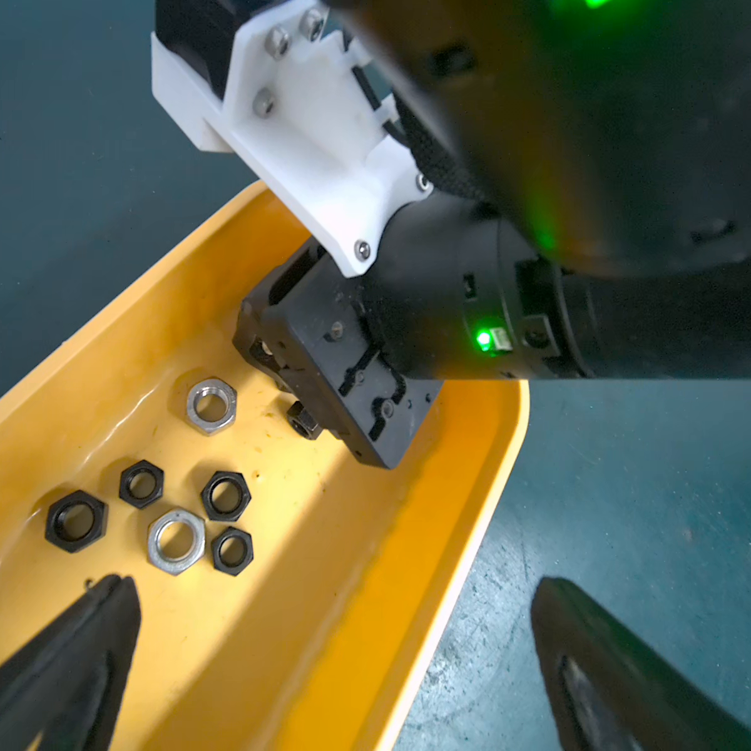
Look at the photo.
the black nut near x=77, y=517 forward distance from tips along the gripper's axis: 7.0 cm.
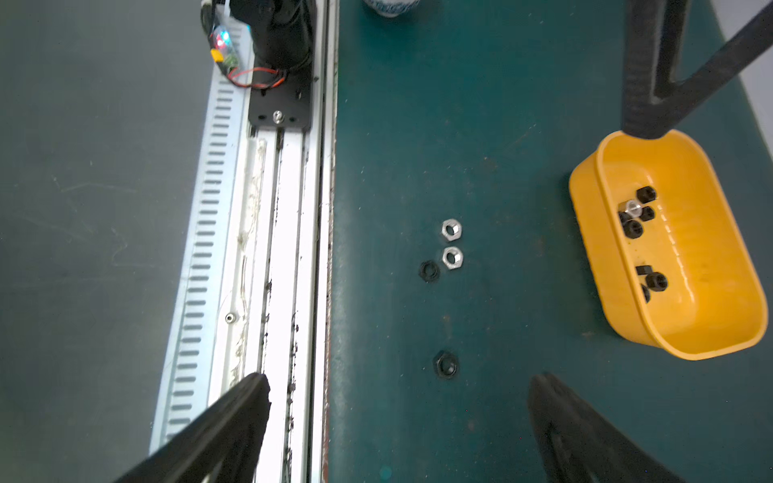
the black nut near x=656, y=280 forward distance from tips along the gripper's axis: 23.5 cm.
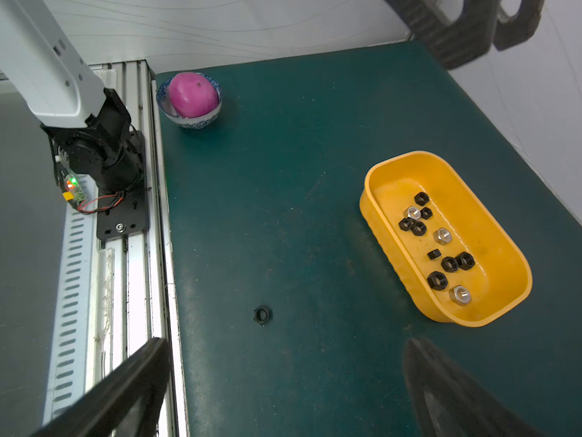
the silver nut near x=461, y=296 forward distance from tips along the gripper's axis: 23.1 cm.
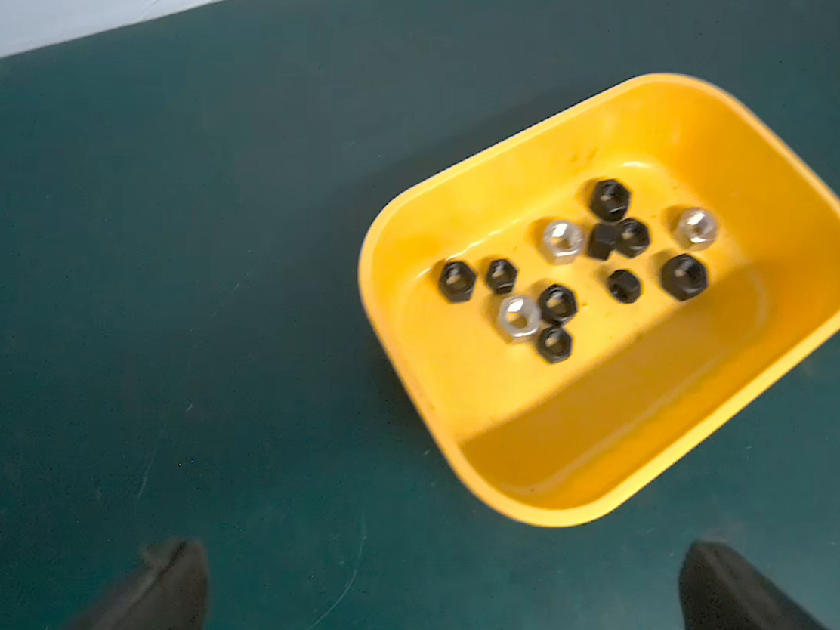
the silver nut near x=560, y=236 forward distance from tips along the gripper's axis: 23.6 cm.
